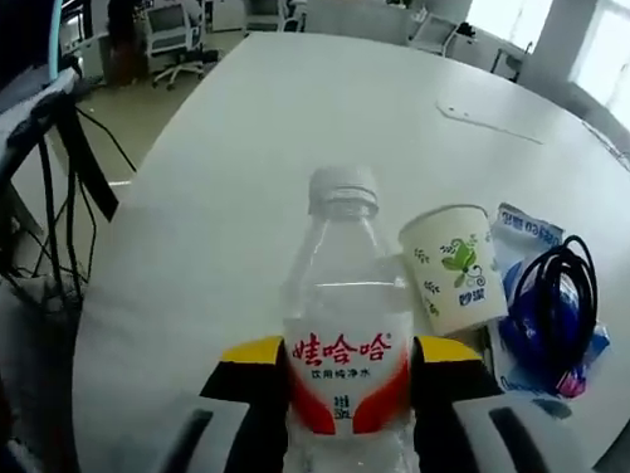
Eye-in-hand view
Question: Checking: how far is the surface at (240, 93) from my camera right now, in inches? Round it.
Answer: approximately 15 inches

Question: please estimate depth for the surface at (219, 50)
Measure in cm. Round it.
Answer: approximately 263 centimeters

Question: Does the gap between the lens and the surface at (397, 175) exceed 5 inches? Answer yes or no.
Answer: yes

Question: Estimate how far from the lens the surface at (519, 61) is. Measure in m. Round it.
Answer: approximately 1.75 meters

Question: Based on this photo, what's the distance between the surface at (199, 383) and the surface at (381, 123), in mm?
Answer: approximately 361 millimeters

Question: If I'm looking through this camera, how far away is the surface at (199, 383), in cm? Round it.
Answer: approximately 14 centimeters

